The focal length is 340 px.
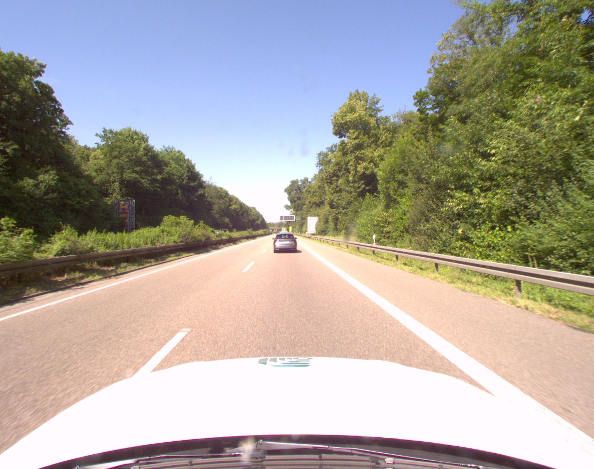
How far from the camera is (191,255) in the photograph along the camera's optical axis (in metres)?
22.2

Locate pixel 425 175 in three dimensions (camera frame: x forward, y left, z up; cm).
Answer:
(1765, -656, 298)

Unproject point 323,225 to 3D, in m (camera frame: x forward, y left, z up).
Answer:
(61.82, -4.64, 1.67)

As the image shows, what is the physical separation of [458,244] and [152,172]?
52.5 m

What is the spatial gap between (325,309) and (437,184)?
12389mm

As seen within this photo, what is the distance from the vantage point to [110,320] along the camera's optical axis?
5855mm

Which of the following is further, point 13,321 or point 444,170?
point 444,170

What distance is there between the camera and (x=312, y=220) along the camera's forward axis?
73.6m

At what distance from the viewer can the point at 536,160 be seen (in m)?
11.2

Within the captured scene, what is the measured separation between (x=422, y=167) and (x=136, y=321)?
16.3m

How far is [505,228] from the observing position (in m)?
12.4

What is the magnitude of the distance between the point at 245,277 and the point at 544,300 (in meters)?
8.22

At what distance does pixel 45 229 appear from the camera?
3145 centimetres

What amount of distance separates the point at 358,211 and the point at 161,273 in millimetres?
30665

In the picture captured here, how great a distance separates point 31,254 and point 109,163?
2034 inches

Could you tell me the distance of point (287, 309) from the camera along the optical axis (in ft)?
21.6

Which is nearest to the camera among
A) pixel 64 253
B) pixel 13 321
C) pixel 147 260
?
pixel 13 321

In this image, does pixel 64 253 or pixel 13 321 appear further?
pixel 64 253

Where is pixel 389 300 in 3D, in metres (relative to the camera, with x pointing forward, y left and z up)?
(7.49, -1.99, -1.43)

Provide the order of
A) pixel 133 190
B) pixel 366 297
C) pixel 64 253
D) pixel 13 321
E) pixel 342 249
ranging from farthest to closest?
pixel 133 190
pixel 342 249
pixel 64 253
pixel 366 297
pixel 13 321

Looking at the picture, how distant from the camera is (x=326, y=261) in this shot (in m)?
17.3

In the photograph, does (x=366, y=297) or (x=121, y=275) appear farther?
(x=121, y=275)

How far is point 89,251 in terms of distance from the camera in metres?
11.4
